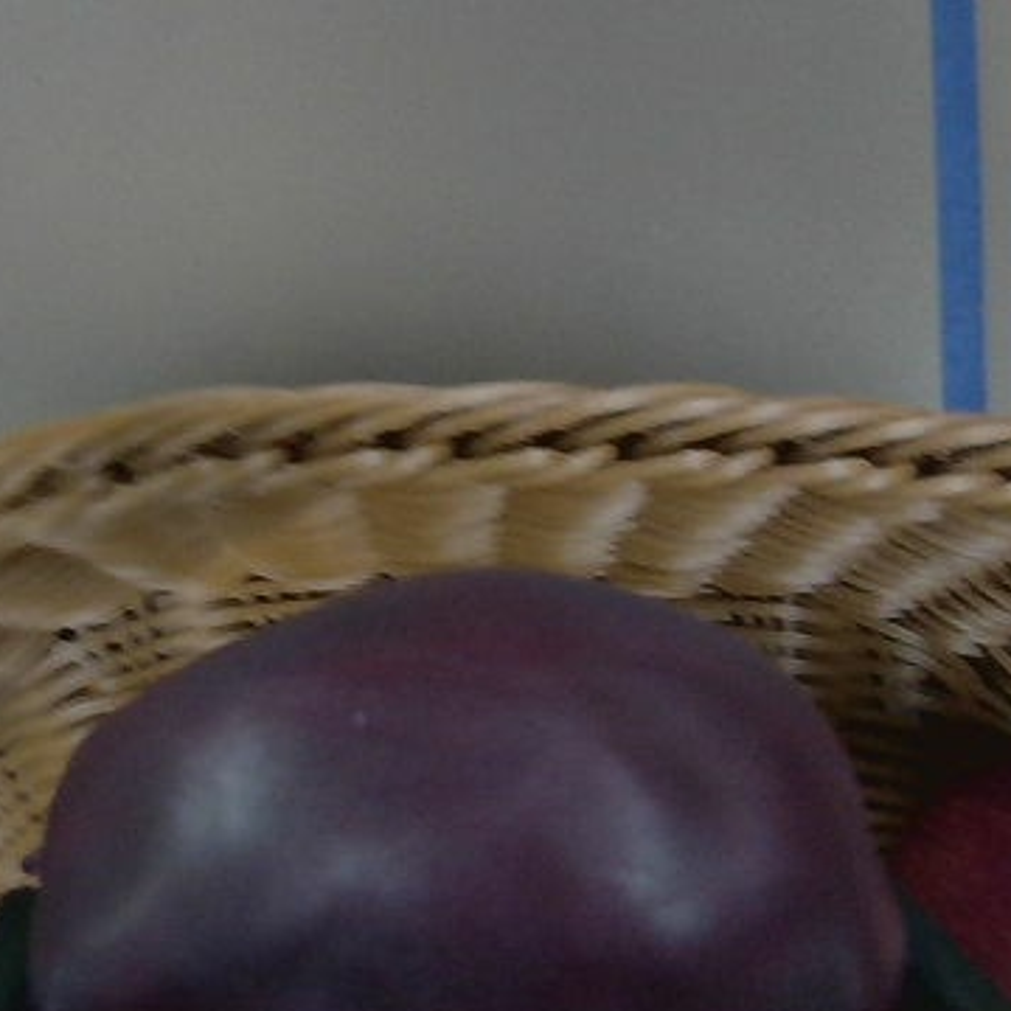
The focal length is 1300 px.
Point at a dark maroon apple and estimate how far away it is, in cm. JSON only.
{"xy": [467, 841], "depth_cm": 15.9}
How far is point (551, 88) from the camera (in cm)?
27.7
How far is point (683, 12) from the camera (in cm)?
27.7
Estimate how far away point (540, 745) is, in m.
0.161
